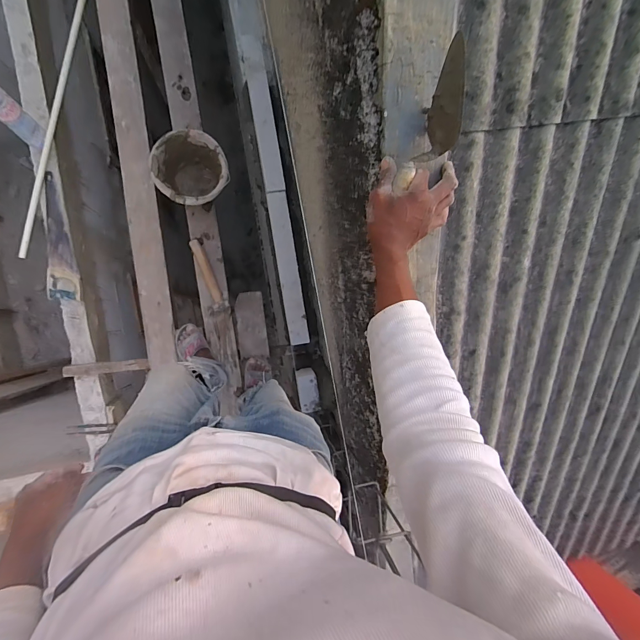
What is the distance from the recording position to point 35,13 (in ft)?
4.73

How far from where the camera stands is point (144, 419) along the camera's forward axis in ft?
1.89

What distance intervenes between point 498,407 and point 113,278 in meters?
1.86

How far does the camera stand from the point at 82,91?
1764 mm

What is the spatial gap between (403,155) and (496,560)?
503mm

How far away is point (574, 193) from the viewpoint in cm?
68.4

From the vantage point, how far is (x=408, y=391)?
376 millimetres

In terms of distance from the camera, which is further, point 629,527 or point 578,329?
point 629,527

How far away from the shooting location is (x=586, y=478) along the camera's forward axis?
120.0 cm

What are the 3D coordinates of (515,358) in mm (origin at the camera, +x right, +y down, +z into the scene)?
(506, 101, 871)

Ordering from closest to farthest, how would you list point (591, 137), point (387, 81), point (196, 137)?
point (387, 81) → point (591, 137) → point (196, 137)

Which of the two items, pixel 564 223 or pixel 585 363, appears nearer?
pixel 564 223

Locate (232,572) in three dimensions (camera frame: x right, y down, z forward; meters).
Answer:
(-0.070, 0.202, 0.268)

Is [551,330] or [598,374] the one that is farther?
[598,374]

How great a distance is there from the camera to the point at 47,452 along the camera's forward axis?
160.1cm

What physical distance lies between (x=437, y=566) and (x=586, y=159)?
31.45 inches

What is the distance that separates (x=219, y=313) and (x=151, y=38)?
1.17 m

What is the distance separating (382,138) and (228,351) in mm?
1078

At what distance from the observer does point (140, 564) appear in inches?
10.84

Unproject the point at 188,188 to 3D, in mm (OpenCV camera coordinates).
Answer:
(-526, -528, 1349)

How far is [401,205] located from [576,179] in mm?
453

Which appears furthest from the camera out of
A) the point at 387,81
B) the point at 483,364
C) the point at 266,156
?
the point at 266,156

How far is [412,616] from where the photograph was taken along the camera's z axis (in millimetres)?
206
